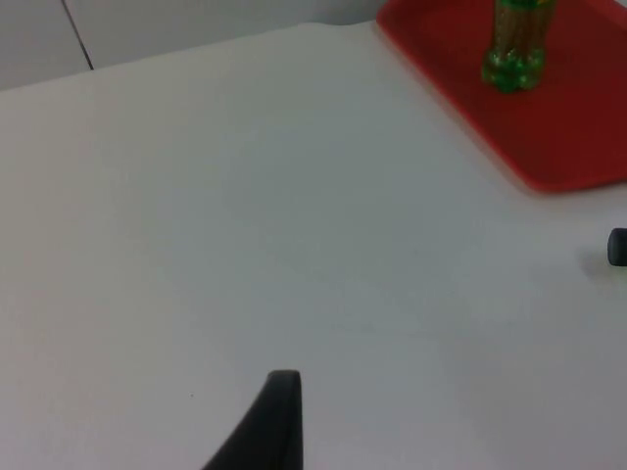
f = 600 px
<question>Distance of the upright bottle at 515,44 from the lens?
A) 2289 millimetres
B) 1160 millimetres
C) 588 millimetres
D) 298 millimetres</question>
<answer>C</answer>
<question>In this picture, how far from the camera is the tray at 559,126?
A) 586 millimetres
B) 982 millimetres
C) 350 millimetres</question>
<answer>A</answer>
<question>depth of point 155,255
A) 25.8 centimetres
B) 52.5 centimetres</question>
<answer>B</answer>
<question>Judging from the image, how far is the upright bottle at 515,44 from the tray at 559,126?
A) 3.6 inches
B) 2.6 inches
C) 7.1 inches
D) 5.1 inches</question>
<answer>A</answer>
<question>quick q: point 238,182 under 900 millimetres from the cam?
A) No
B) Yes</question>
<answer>B</answer>
